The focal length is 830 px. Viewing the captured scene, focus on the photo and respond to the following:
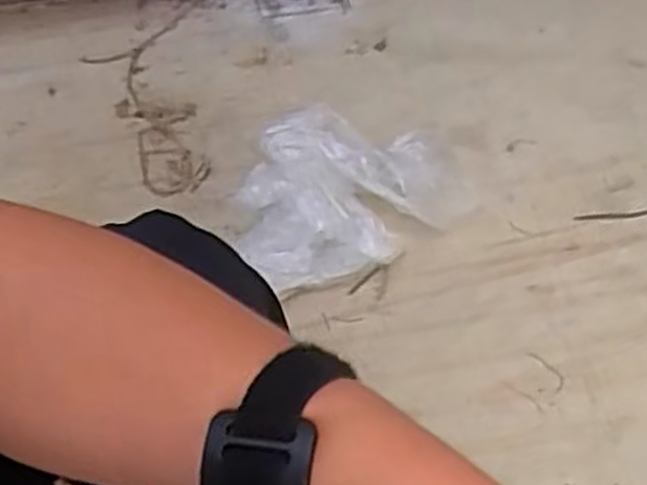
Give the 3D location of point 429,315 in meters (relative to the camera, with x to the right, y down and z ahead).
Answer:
(0.117, 0.080, 0.909)

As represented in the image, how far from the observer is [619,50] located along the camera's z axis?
1157mm

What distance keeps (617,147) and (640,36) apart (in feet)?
0.772

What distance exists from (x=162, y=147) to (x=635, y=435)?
2.203 ft

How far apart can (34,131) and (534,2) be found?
770 millimetres

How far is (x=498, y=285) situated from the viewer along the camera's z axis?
929 mm

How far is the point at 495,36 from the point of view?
3.975 feet

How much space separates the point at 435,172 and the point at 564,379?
0.937 feet

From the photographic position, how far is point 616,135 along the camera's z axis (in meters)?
1.058

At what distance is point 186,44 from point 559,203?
1.940 ft

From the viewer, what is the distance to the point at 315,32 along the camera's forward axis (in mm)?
1225

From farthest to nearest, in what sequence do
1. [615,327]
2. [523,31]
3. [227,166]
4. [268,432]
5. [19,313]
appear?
[523,31]
[227,166]
[615,327]
[19,313]
[268,432]

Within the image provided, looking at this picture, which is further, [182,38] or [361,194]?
[182,38]

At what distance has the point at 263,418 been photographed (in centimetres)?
26.6

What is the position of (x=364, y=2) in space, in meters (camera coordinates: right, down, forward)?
(0.064, -0.377, 1.275)

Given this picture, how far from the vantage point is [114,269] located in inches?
12.19

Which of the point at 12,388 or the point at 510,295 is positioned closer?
the point at 12,388

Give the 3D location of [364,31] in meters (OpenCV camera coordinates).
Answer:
(0.061, -0.316, 1.219)

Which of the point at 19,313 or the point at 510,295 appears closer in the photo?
the point at 19,313

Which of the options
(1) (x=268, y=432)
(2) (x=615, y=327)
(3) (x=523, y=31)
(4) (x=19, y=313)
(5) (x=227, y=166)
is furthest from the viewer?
(3) (x=523, y=31)

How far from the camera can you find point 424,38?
121.2 centimetres

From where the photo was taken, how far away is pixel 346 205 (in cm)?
96.9

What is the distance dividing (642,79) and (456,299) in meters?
0.455
